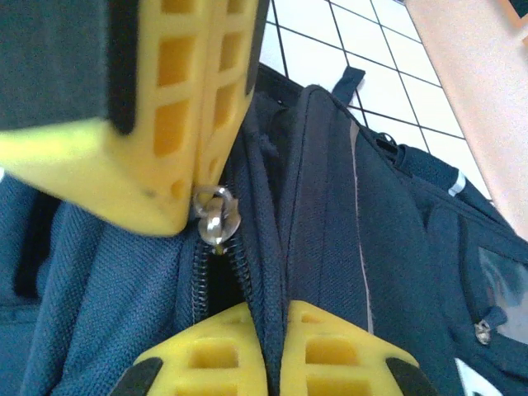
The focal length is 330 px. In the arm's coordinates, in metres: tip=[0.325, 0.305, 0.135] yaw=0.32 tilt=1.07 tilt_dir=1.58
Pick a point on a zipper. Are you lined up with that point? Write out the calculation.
Zipper: pixel (198, 280)
Where the gripper would land if it went straight down: (169, 356)
Gap right in the picture ≈ -0.025 m (as if seen from straight overhead; perspective puts the point's pixel right of the landing spot)
Gap up in the picture ≈ 0.007 m
Picture right, in the arm's axes = (cos(yaw), sin(yaw)) = (cos(0.32), sin(0.32)) = (0.949, 0.315)
Picture up, in the arm's axes = (-sin(yaw), cos(yaw)) = (-0.315, 0.949)
Move = gap right · picture right + gap up · picture up = -0.025 · (0.949, 0.315) + 0.007 · (-0.315, 0.949) = (-0.026, -0.001) m
Target = tip + move = (0.325, 0.305) + (-0.026, -0.001) = (0.299, 0.304) m
Length of the move = √((-0.026)² + (-0.001)²) = 0.026 m
Lined up (within 0.02 m)? 0.026 ≥ 0.02, so no
